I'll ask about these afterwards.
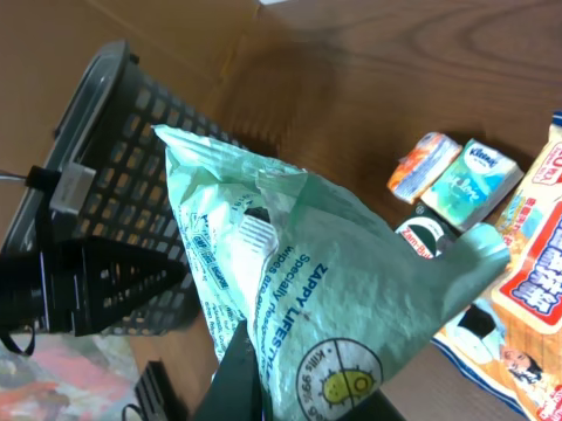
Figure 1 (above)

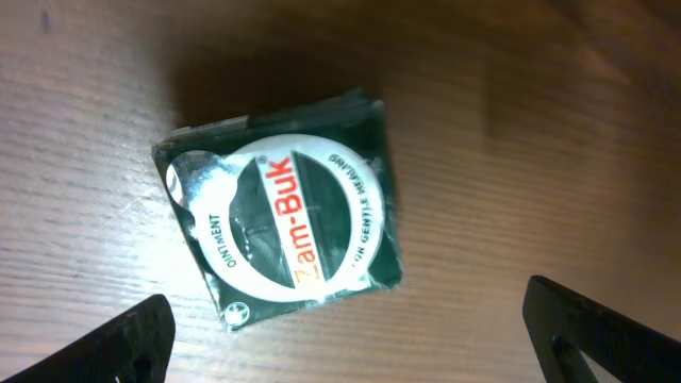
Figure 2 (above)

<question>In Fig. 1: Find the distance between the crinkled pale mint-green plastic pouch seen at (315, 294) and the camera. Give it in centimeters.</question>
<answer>7.4</answer>
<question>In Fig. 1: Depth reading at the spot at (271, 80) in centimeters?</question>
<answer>74.2</answer>
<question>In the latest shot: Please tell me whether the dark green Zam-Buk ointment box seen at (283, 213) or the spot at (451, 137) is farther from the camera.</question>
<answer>spot at (451, 137)</answer>
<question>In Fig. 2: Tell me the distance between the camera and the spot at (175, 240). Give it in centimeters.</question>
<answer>12.2</answer>
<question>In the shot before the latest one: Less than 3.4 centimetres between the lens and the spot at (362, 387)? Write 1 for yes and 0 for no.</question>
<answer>0</answer>
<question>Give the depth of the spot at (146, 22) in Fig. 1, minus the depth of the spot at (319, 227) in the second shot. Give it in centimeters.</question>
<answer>71.4</answer>
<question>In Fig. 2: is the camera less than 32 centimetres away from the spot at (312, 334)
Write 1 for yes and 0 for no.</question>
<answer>1</answer>
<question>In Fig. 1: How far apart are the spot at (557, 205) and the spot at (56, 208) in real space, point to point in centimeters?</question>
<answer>38.1</answer>
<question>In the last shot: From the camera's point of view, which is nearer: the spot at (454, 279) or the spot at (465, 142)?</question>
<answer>spot at (465, 142)</answer>
